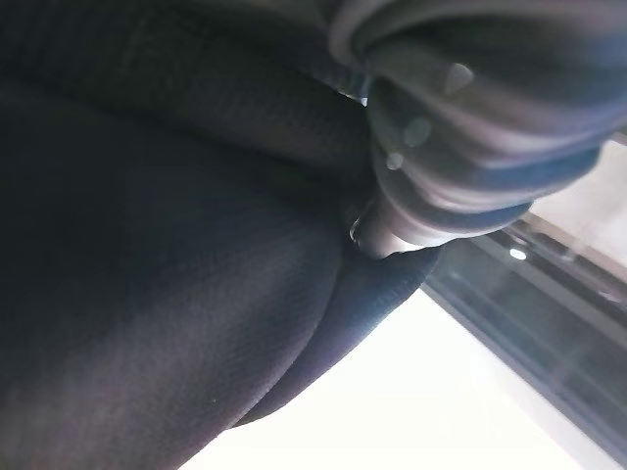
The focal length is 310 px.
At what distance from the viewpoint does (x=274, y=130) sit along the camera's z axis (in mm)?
74

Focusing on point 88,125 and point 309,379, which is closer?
point 88,125

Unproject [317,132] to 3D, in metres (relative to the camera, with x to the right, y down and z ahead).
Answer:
(0.000, -0.030, 0.076)

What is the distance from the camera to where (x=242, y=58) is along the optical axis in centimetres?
6.8

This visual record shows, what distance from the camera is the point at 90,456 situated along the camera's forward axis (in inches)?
2.42

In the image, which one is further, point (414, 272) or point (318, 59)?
point (414, 272)

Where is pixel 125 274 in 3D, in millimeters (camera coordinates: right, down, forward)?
(-37, 4, 59)

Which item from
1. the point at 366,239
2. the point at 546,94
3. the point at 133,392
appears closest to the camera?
the point at 546,94

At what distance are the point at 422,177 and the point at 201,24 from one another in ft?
0.178

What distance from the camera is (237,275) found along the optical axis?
0.072m

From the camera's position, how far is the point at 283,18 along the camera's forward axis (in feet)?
0.203

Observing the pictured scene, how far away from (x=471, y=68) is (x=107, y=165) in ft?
0.216

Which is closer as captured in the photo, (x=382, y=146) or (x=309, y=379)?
(x=382, y=146)

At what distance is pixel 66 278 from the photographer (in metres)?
0.054

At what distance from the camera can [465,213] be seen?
0.226 feet

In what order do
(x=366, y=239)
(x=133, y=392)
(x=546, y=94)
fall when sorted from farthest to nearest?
(x=366, y=239)
(x=133, y=392)
(x=546, y=94)

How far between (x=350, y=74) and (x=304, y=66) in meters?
0.011

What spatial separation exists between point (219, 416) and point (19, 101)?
0.253 ft

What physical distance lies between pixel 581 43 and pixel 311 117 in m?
0.051

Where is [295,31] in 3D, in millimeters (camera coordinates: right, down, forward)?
(-5, -45, 63)

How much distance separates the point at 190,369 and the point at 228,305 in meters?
0.016

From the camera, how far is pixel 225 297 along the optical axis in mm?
71

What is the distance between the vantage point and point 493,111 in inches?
1.79
